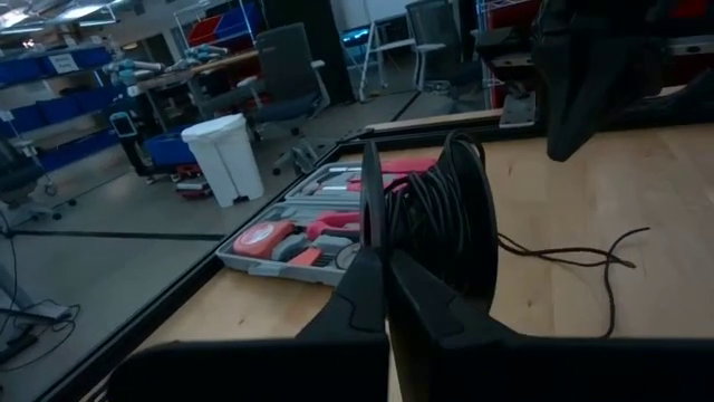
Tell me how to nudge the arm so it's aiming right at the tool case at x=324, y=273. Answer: 43 mm to the left, 116 mm down
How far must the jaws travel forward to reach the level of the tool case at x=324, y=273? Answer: ~191 mm
